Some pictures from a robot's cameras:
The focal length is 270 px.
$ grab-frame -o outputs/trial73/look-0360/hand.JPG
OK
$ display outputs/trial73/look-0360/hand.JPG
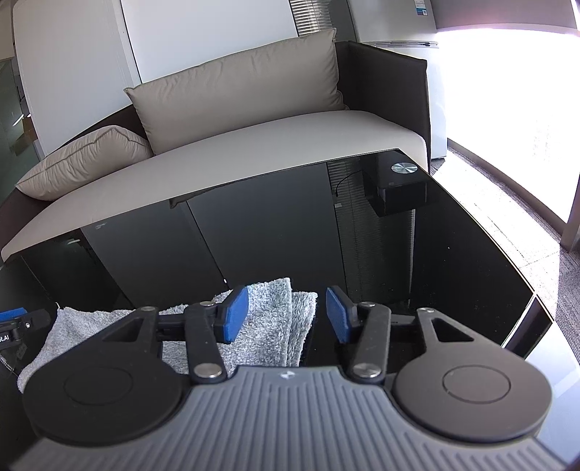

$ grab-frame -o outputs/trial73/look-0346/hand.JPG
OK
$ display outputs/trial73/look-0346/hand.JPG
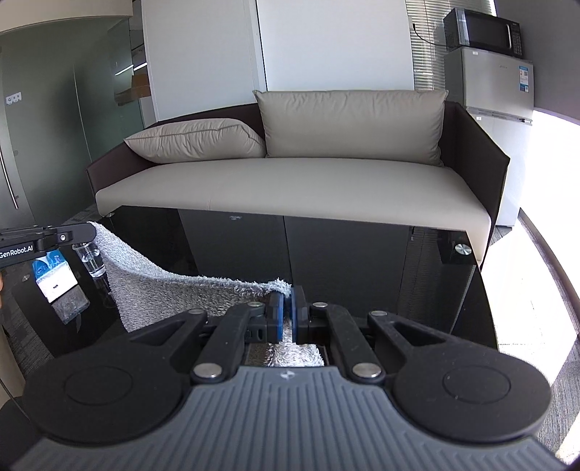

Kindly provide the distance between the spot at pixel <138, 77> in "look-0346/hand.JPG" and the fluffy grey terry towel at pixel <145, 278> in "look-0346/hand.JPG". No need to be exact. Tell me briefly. Just about 408 cm.
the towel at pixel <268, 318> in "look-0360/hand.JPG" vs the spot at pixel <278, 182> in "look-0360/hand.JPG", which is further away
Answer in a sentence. That's the spot at pixel <278, 182> in "look-0360/hand.JPG".
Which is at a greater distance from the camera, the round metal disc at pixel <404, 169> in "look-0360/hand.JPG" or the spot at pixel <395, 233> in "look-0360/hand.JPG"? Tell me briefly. Farther: the round metal disc at pixel <404, 169> in "look-0360/hand.JPG"
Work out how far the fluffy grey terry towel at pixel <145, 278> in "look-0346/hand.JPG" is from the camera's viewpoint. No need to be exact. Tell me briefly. Roughly 17 cm from the viewpoint.
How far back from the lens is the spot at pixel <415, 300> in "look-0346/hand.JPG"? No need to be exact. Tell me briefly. Depth: 40 cm.
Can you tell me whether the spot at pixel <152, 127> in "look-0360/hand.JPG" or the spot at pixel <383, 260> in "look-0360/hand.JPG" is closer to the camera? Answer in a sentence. I'd say the spot at pixel <383, 260> in "look-0360/hand.JPG".
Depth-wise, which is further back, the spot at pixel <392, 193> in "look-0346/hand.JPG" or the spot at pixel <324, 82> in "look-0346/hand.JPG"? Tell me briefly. Looks like the spot at pixel <324, 82> in "look-0346/hand.JPG".
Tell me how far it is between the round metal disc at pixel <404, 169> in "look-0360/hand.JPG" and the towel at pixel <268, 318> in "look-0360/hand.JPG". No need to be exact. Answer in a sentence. I get 29 cm.
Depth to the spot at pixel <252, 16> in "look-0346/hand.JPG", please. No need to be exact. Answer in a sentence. The camera is 132 cm from the spot at pixel <252, 16> in "look-0346/hand.JPG".
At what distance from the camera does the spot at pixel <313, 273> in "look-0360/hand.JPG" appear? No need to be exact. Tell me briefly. Roughly 23 cm.
